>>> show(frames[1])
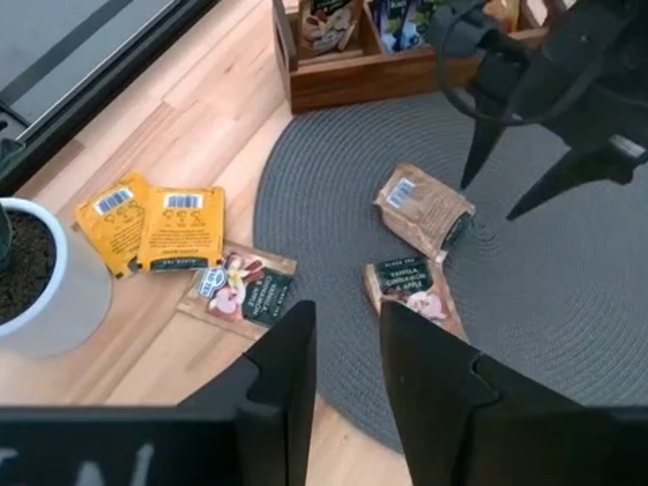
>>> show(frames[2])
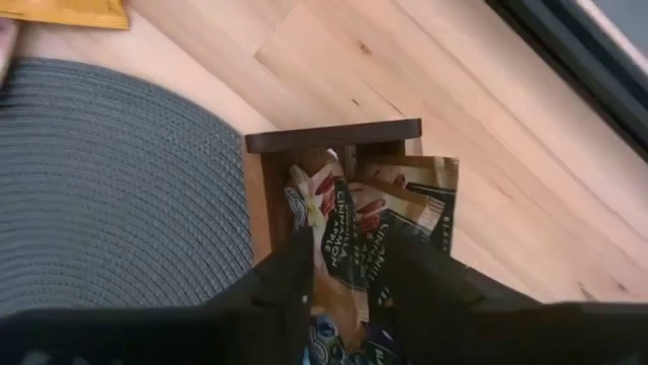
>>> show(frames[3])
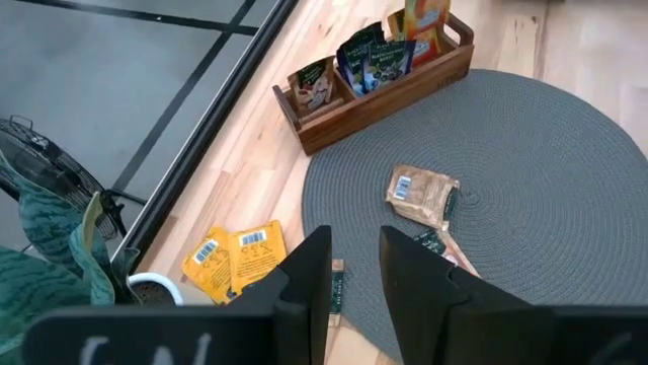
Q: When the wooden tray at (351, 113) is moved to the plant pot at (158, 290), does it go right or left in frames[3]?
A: left
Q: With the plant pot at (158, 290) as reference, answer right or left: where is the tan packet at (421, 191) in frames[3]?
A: right
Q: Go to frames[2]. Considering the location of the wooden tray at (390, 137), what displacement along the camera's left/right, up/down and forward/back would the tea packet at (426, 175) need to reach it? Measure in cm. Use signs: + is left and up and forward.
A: (+1.3, +1.5, +0.4)
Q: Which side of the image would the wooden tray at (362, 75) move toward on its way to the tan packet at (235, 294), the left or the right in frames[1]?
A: left
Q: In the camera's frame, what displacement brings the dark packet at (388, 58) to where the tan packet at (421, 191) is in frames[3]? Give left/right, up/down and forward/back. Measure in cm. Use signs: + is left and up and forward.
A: (-3.5, -15.0, -1.0)
